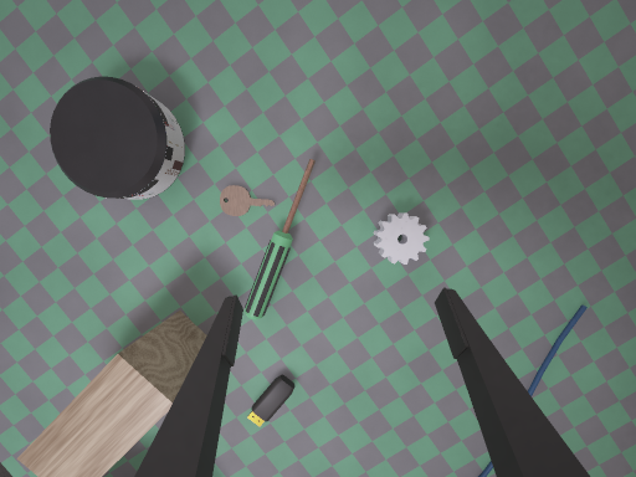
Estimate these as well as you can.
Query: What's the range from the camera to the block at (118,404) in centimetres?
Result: ~17.2 cm
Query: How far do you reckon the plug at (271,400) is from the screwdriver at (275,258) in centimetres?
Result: ~12.7 cm
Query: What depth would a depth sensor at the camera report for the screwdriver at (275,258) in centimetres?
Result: ~21.8 cm
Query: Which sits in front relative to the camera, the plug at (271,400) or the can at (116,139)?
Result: the can
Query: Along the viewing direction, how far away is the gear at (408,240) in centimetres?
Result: ~21.6 cm
